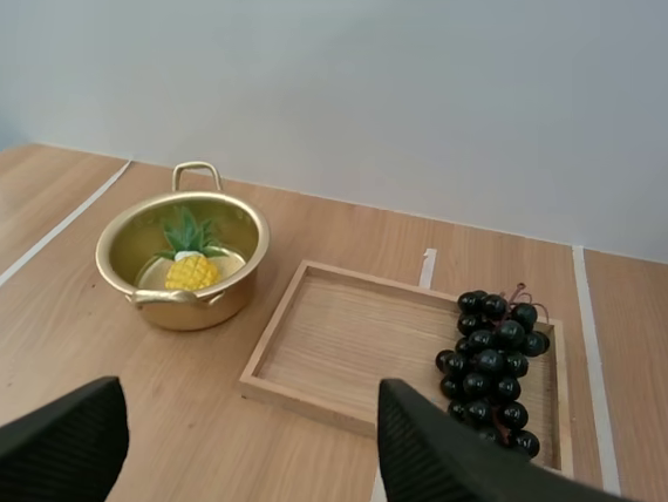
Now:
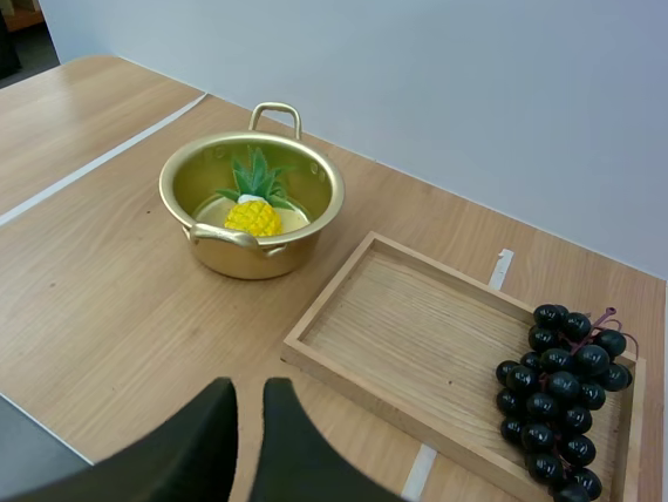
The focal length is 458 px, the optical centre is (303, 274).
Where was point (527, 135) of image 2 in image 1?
[422, 145]
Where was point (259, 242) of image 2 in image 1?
[198, 295]
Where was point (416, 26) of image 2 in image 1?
[303, 70]
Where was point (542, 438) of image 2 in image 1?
[481, 412]
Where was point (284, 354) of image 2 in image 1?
[243, 391]
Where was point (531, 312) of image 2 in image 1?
[456, 302]
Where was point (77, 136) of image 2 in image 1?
[11, 228]
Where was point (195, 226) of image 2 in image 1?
[135, 294]
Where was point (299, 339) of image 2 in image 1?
[253, 375]
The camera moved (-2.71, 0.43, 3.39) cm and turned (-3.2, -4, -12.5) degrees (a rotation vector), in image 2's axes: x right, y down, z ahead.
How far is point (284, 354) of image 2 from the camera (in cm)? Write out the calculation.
In image 1: (243, 391)
Lens distortion: small
Without the rotation = (243, 391) rotated by (3.2, 4, 12.5) degrees = (255, 352)
Parallax in x = 255 - 284 = -29 px
Pixels from centre = 255 - 303 = -48 px
Depth = (focal length * move right - pixels from centre * move ahead) / parallax = (458 * (-2.71) - (-48) * 3.39) / (-29) = (-1241.18 - (-162.72)) / (-29) = -1078.46 / (-29) = 37.2 cm
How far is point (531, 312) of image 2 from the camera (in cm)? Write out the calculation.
In image 1: (456, 302)
Lens distortion: small
Without the rotation = (456, 302) rotated by (3.2, 4, 12.5) degrees = (484, 314)
Parallax in x = 484 - 531 = -47 px
Pixels from centre = 484 - 303 = 181 px
Depth = (focal length * move right - pixels from centre * move ahead) / parallax = (458 * (-2.71) - 181 * 3.39) / (-47) = (-1241.18 - 613.59) / (-47) = -1854.77 / (-47) = 39.5 cm
